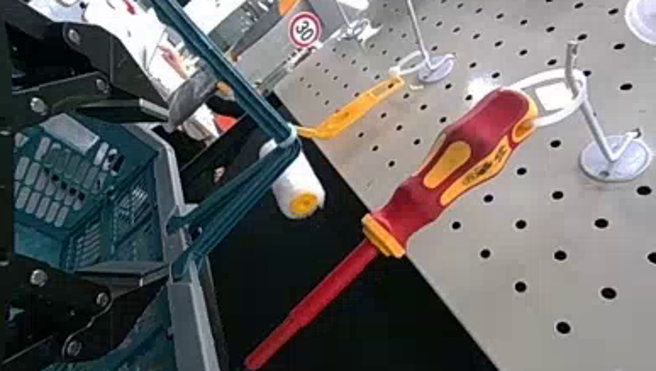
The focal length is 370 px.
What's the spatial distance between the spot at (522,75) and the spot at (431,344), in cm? 22.3
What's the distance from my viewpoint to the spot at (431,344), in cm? 24.5
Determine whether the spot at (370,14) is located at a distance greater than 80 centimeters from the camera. no
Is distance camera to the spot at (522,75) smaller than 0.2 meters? no
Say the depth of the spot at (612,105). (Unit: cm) 24.7
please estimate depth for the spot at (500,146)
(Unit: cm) 16.8
